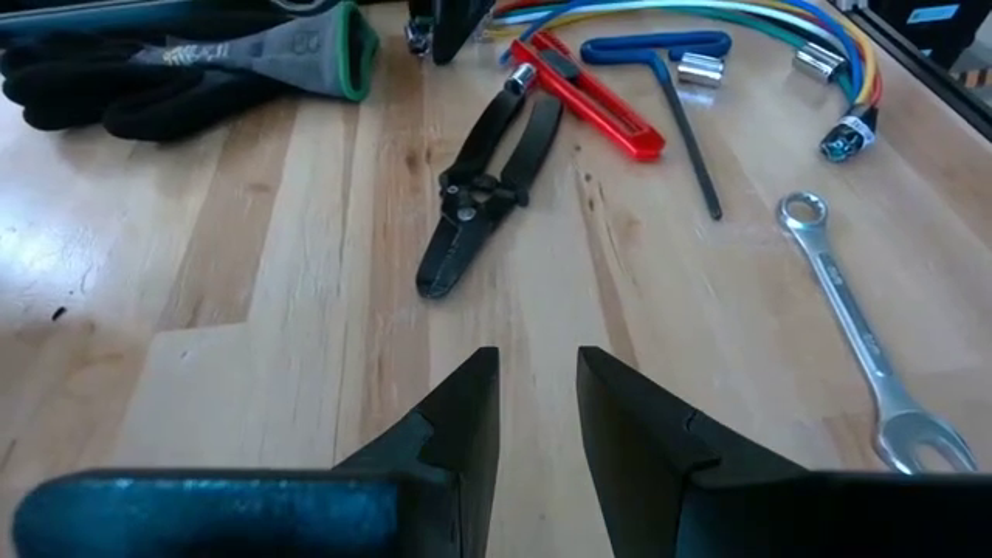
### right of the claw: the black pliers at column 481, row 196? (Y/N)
N

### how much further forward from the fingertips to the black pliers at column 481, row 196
170 mm

